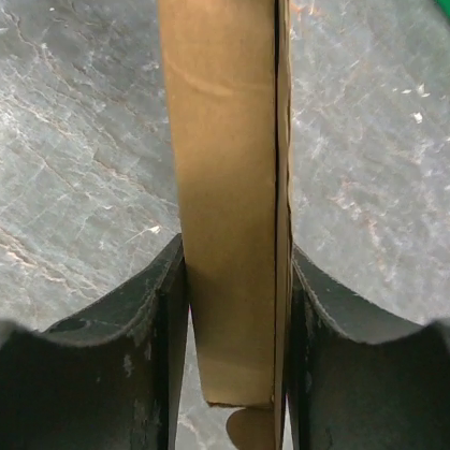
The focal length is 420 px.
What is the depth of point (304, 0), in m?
0.298
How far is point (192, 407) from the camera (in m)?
0.237
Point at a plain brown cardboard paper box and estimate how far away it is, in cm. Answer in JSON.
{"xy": [223, 6], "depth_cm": 8.7}
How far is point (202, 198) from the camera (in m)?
0.105
